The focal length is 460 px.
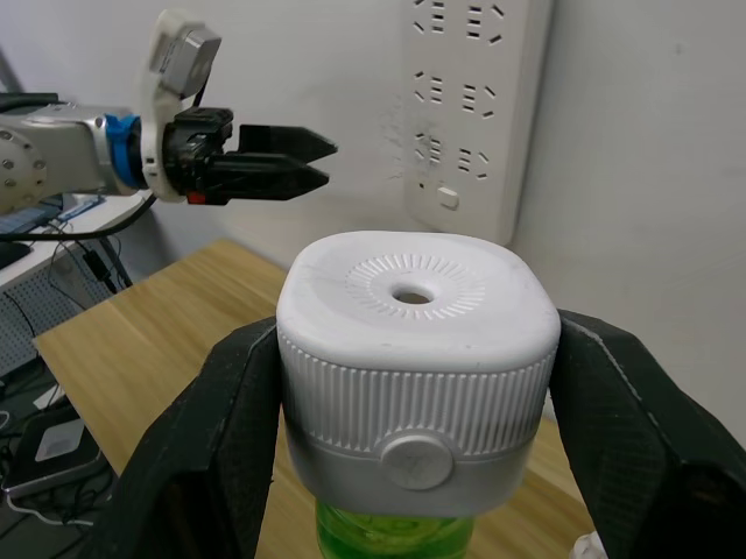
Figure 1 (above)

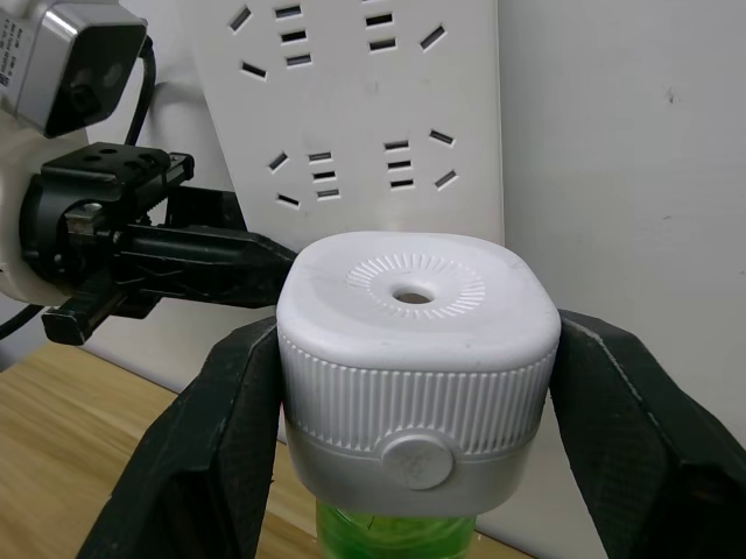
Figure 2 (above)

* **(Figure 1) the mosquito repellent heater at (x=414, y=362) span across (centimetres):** 4.8
